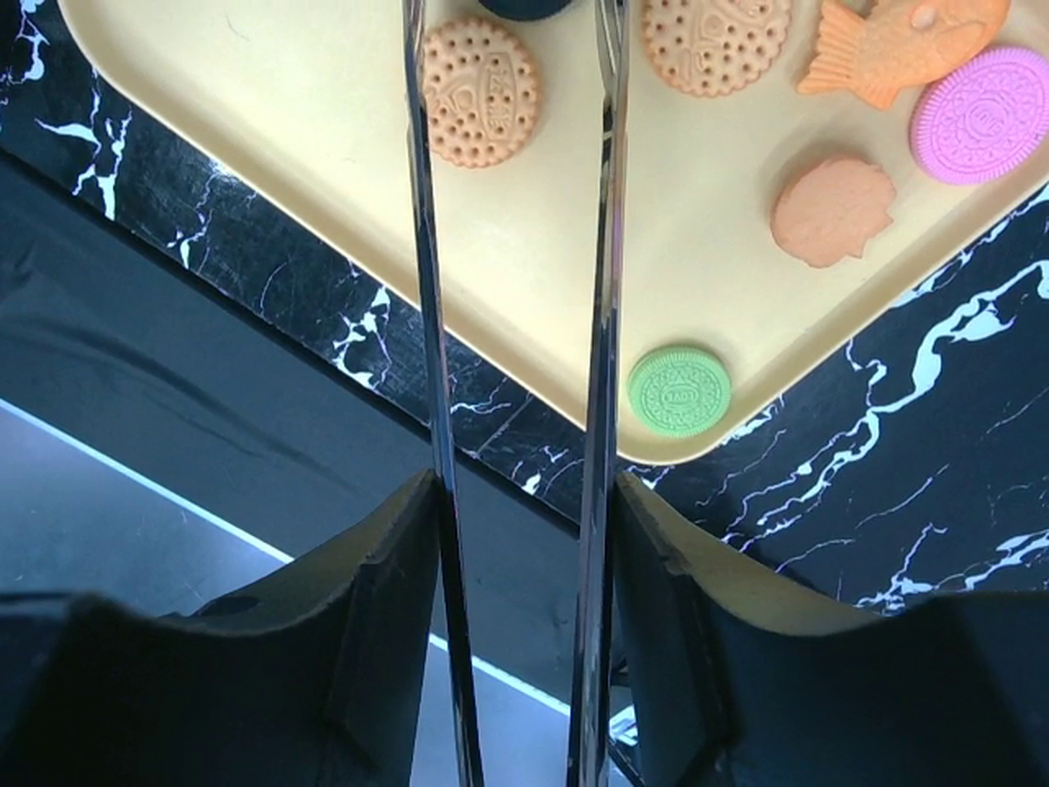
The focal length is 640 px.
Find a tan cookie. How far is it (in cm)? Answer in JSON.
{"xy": [482, 94], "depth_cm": 22.2}
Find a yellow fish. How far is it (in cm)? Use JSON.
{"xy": [912, 41], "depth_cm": 20.2}
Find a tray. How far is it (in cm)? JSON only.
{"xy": [286, 90], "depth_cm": 23.5}
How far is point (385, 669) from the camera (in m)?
0.092
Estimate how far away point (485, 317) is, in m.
0.279
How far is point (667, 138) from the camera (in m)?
0.235
